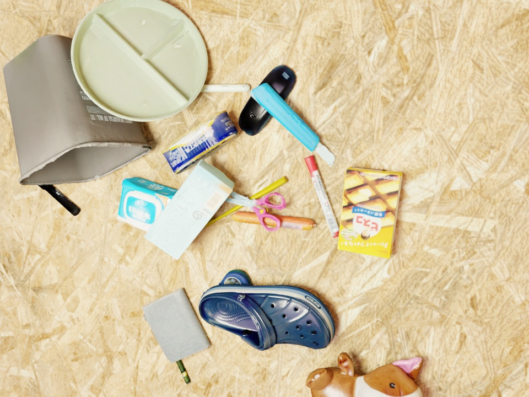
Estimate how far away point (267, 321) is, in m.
0.85
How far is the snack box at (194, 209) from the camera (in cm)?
90.5
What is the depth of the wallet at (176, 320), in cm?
103.0
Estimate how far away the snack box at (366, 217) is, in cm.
82.6
